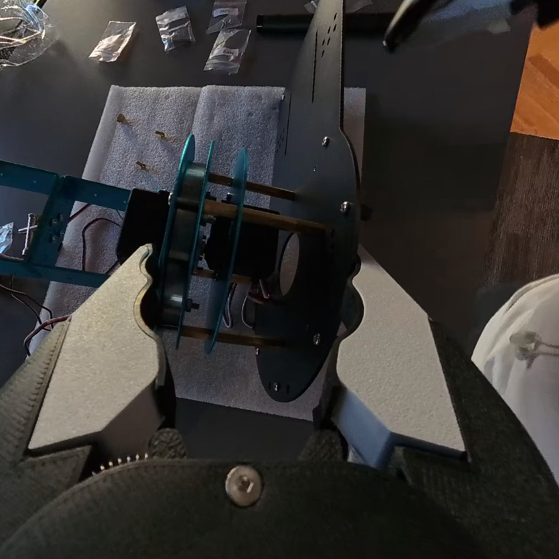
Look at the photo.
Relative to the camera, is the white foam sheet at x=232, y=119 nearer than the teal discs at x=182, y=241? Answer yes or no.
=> No
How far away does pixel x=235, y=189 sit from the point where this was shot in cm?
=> 16.1 cm
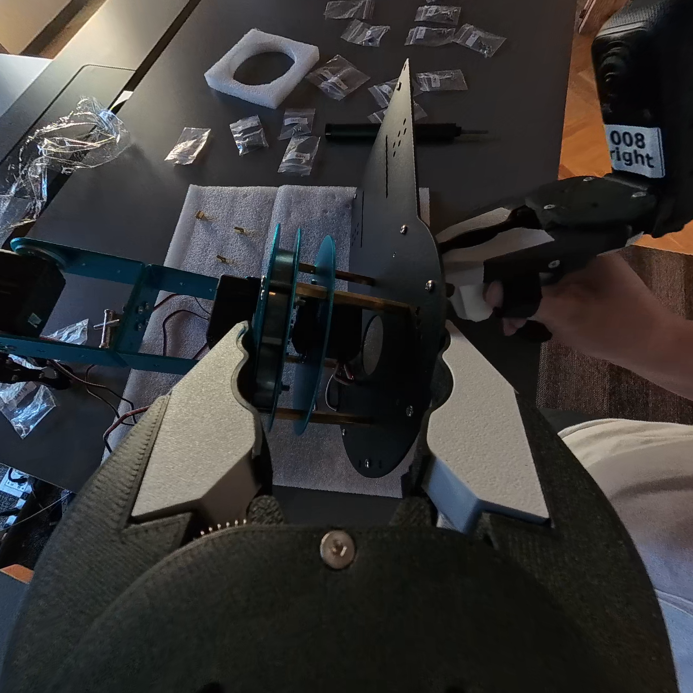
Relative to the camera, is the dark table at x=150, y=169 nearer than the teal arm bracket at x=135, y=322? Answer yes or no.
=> No
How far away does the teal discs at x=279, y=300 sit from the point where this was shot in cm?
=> 12.4 cm
